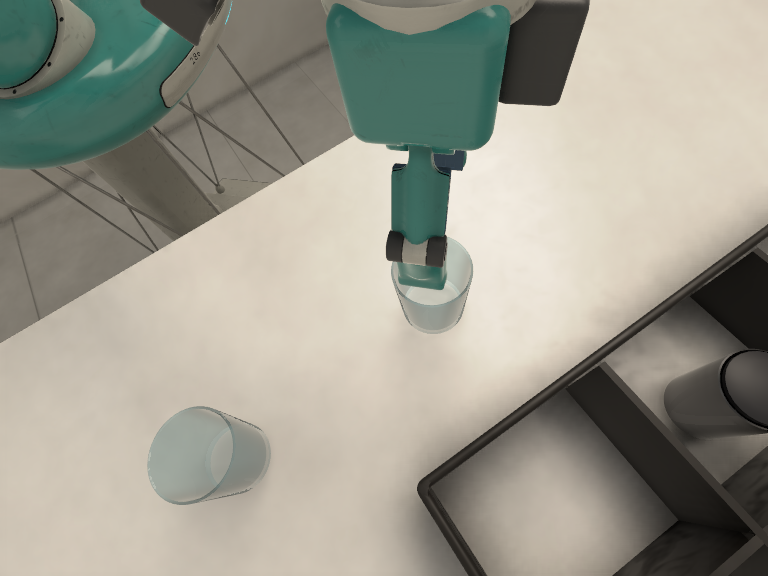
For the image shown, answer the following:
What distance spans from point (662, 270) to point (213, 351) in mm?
509

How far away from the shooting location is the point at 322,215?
0.540 metres

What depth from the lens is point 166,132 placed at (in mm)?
1795

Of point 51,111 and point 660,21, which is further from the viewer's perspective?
point 660,21

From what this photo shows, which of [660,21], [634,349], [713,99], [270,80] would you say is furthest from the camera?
[270,80]

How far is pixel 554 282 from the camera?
0.464 metres

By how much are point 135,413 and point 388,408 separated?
282 mm

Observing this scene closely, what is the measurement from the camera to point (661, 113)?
1.774 feet

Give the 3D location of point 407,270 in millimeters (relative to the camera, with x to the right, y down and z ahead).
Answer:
(12, -9, 210)

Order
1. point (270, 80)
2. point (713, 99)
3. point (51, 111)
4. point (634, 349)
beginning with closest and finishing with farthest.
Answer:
1. point (634, 349)
2. point (51, 111)
3. point (713, 99)
4. point (270, 80)

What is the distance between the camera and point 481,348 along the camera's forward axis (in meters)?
0.444

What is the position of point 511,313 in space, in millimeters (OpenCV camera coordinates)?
(139, 28, 456)

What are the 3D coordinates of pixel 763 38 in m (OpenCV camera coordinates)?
(0.520, -0.342, 0.571)

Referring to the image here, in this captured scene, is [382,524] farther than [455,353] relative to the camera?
No

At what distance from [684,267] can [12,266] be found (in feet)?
6.859

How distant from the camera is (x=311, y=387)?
0.449m

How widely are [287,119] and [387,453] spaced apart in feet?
5.365

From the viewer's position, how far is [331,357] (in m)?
0.460

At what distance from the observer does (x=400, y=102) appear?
5.18 inches

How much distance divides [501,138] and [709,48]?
0.321 meters

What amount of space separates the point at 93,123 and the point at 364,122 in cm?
55.4

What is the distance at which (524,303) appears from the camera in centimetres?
45.9

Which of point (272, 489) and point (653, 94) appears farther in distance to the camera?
point (653, 94)
